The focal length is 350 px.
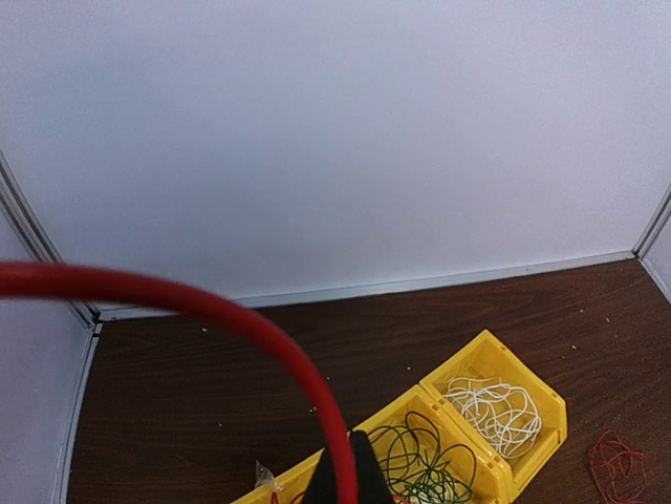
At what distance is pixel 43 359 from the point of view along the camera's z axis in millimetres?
391

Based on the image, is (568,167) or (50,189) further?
(568,167)

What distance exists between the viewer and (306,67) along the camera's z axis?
0.334 metres

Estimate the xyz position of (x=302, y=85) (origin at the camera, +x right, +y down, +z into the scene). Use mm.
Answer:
(-46, -192, 348)

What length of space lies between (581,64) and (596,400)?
1.563 feet

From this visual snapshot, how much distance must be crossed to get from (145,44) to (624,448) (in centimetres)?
78.6

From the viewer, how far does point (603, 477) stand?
12.82 inches

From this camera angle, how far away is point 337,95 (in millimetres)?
362

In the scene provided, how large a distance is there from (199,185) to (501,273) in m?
0.512

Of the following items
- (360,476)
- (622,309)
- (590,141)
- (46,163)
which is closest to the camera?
(360,476)

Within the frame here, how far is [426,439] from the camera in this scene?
0.375 metres

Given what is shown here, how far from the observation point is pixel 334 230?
49.9 cm

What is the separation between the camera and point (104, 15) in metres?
0.244

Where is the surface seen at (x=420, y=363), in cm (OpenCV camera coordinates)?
(10.6, 14.0, 47.1)

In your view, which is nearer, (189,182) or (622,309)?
(189,182)

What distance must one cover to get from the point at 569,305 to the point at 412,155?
15.40 inches

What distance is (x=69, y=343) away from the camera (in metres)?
0.465
